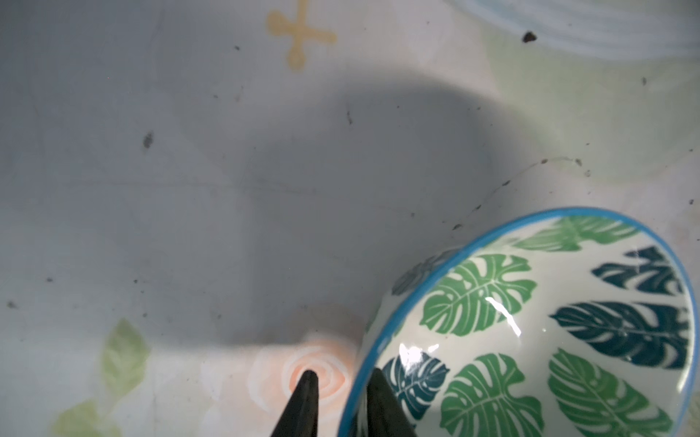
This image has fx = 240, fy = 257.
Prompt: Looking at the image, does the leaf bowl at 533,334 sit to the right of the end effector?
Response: Yes

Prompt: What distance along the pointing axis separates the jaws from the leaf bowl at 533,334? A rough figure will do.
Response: Approx. 3 cm.

